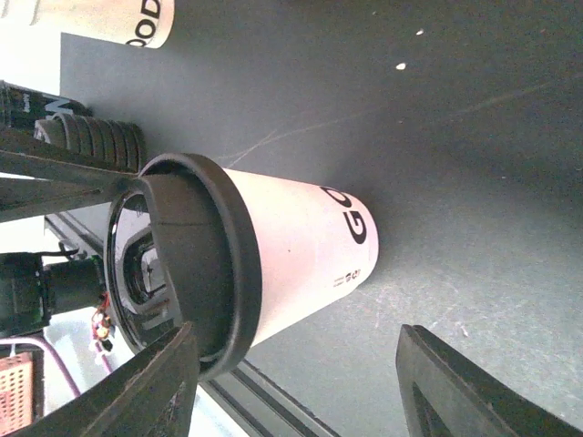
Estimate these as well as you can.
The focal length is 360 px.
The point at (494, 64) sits 15.7 centimeters from the camera.
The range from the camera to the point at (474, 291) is 16.8 centimeters.
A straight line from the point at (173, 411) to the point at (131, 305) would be 6.8 centimeters long.
